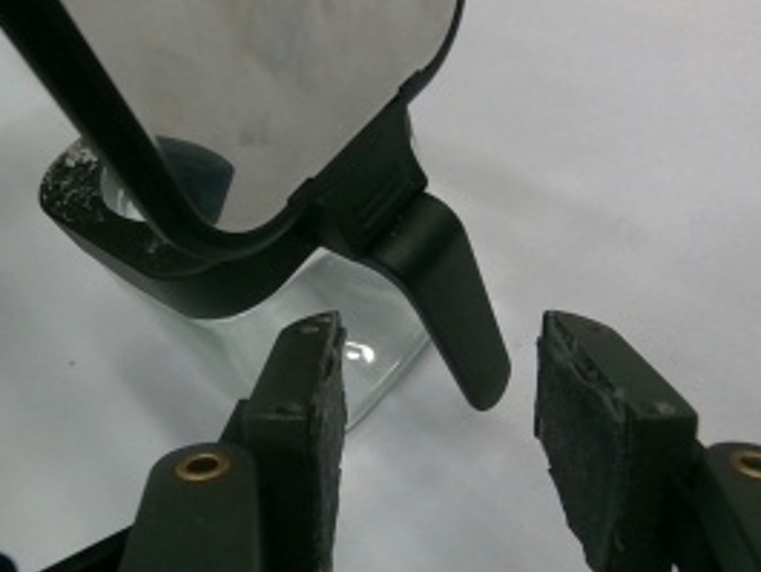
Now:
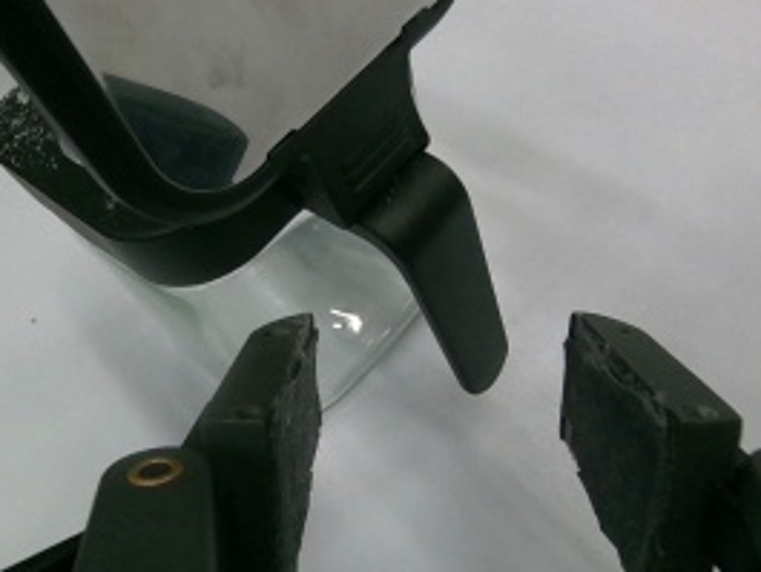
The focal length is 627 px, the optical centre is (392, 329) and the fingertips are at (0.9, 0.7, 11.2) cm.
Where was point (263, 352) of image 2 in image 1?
[296, 350]
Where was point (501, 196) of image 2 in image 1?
[499, 230]
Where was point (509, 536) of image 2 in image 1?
[521, 544]
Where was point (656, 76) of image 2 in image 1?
[644, 113]
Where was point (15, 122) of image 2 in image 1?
[64, 182]
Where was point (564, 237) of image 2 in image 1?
[559, 265]
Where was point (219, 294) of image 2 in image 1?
[245, 325]
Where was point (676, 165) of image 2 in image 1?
[665, 194]
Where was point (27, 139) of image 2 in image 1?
[76, 196]
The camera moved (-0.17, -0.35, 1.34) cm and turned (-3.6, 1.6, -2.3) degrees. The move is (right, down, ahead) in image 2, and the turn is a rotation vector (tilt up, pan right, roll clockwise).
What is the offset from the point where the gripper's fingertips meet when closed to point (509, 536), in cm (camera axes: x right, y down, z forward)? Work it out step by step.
Match in image 1: (521, 544)
Lens distortion: small
Corrected for the turn = (521, 544) rotated by (3.6, -1.6, 2.3) degrees = (493, 504)
Shift in y = 504 - 536 = -32 px
Pixels from centre = 504 - 329 = 175 px
Depth = (focal length × move down - pixels from centre × move ahead) / shift = (627 × (-0.35) - 175 × 1.34) / (-32) = (-219.45 - 234.5) / (-32) = -453.95 / (-32) = 14.2 cm
Right of the camera = (x - centre x) × depth / focal length = (509 - 392) × 14.2 / 627 = 2.6 cm
Down from the camera = (y - centre y) × depth / focal length = (536 - 329) × 14.2 / 627 = 4.7 cm
From the fingertips = (right, down, depth) - fingertips = (2.6, 4.7, 14.2) - (0.9, 0.7, 11.2) = (1.7, 4.0, 3.0) cm
Between the fingers? no
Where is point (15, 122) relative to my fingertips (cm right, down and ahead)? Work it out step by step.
Match in image 1: (64, 182)
Lens distortion: small
Corrected for the turn = (64, 182) rotated by (3.6, -1.6, 2.3) degrees = (42, 123)
Shift in x = 42 - 15 = 27 px
Pixels from centre = 42 - 392 = -350 px
Depth = (focal length × move right - pixels from centre × move ahead) / shift = (627 × (-0.17) - (-350) × 1.34) / 27 = (-106.59 - (-469)) / 27 = 362.41 / 27 = 13.4 cm
Right of the camera = (x - centre x) × depth / focal length = (15 - 392) × 13.4 / 627 = -8.1 cm
Down from the camera = (y - centre y) × depth / focal length = (122 - 329) × 13.4 / 627 = -4.4 cm
From the fingertips = (right, down, depth) - fingertips = (-8.1, -4.4, 13.4) - (0.9, 0.7, 11.2) = (-9.0, -5.1, 2.2) cm
Between the fingers? no
